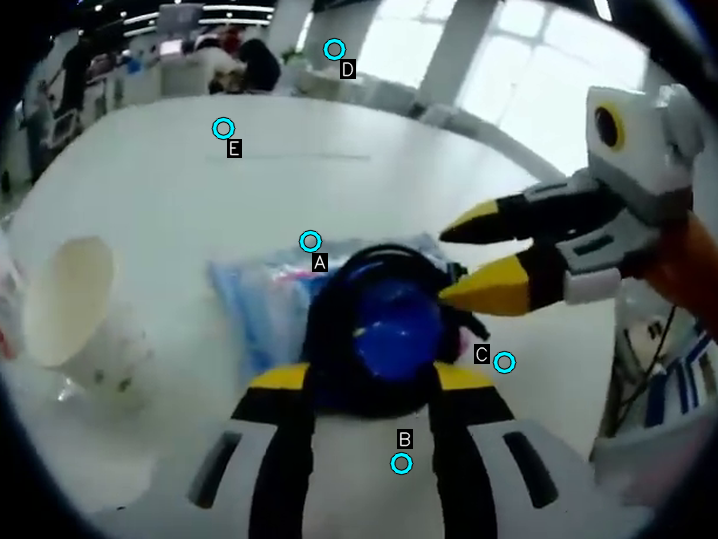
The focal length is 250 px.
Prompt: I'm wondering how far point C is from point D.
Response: The distance is about 5485 millimetres.

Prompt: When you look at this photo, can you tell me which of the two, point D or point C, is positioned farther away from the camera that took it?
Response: It's point D.

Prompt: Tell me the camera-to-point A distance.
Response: The depth is 211 millimetres.

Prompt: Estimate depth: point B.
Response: About 116 millimetres.

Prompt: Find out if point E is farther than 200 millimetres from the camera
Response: Yes

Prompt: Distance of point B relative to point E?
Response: Best guess: 571 millimetres.

